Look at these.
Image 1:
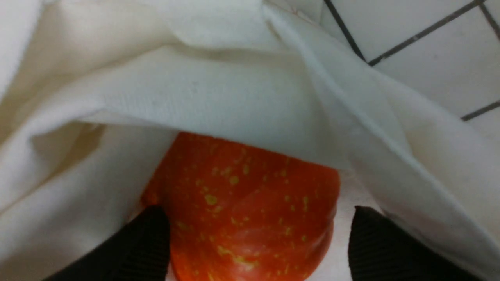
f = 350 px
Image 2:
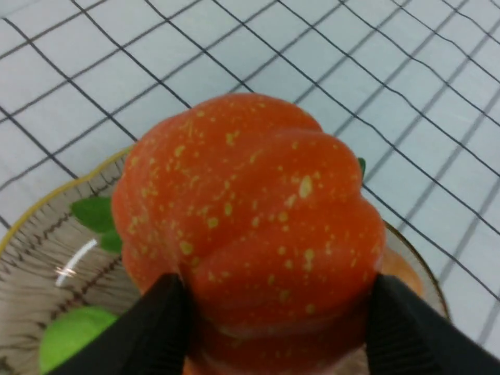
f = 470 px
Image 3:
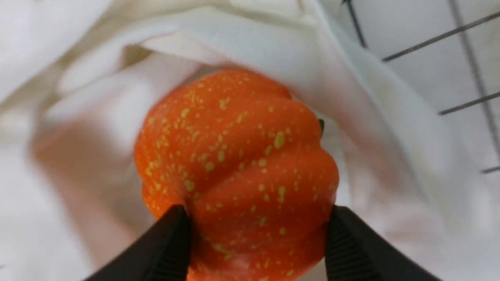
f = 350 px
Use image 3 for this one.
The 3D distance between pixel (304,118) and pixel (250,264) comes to 0.05 meters.
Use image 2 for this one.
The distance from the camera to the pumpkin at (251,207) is 0.09 meters.
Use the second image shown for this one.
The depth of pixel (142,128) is 0.33 meters.
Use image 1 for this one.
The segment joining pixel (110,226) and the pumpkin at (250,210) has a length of 0.04 meters.
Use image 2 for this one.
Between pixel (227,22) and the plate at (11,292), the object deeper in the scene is pixel (227,22).
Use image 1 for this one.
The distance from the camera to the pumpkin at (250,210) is 0.10 meters.
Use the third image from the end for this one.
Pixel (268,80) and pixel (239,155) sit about 0.02 meters from each other.
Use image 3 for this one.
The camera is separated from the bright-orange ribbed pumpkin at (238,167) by 0.10 meters.
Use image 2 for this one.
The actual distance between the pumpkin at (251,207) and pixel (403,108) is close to 0.33 meters.
